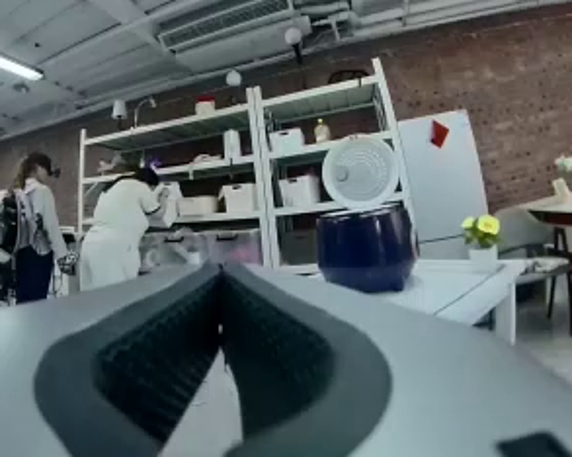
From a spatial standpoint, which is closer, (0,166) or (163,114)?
(163,114)

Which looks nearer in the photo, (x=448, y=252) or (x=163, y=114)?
(x=448, y=252)

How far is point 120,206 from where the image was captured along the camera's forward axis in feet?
5.560

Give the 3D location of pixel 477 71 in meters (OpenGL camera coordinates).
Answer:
(1.833, 1.265, -2.300)

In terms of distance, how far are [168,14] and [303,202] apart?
2045mm

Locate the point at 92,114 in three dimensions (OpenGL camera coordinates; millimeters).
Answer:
(-2570, 1383, -3173)

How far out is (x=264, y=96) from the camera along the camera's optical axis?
8.904 ft

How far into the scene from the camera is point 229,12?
189.8 centimetres

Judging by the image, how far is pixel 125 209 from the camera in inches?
67.34

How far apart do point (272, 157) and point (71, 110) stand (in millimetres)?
3237

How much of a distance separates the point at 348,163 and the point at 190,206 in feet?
5.120

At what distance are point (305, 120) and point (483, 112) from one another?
1.633 meters

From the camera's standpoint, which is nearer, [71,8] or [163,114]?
[71,8]

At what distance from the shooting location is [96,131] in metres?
3.171

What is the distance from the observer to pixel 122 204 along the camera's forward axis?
1.703 m

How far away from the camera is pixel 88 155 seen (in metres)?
2.751

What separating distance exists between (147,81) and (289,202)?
231.9 centimetres

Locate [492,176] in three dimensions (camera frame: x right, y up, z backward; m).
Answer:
(1.819, 0.325, -2.426)

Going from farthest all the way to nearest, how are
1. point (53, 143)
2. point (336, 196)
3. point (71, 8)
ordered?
point (53, 143)
point (71, 8)
point (336, 196)

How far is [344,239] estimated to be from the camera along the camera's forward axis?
0.822m

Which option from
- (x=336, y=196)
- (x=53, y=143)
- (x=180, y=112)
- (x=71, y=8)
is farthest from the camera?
(x=53, y=143)

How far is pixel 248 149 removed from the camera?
2751 millimetres

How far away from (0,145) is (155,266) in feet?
14.969
